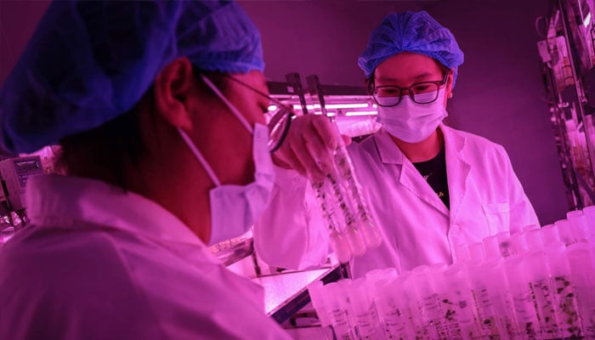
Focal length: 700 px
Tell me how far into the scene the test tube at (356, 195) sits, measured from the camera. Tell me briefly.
I'd say 1.030 meters.
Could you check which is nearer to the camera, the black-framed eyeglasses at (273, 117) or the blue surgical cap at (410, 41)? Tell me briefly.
The black-framed eyeglasses is in front.
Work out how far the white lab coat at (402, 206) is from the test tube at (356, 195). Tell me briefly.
About 0.357 meters.
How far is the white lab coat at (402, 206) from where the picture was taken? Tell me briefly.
Approximately 1.366 meters.
